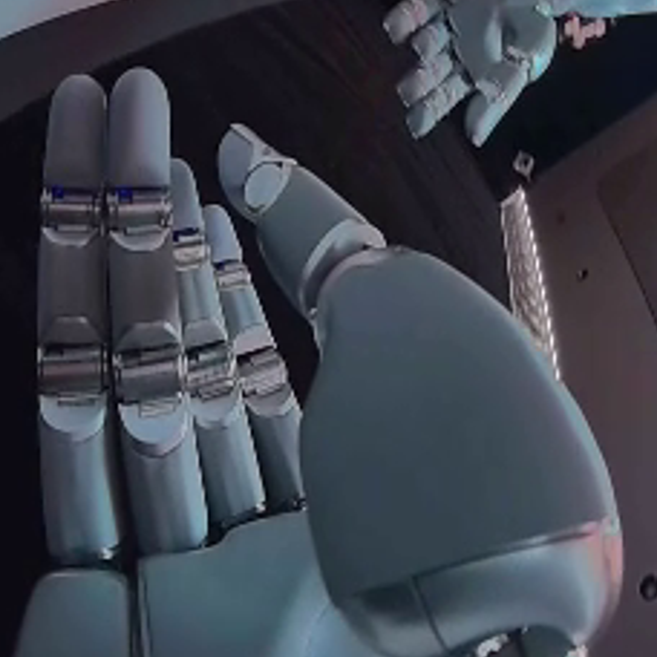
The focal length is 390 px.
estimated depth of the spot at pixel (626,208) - 1823 millimetres
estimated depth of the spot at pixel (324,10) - 1597 millimetres
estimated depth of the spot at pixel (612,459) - 1251 millimetres
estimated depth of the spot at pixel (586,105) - 2255 millimetres
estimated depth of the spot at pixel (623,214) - 1816 millimetres
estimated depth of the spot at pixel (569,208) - 2191 millimetres
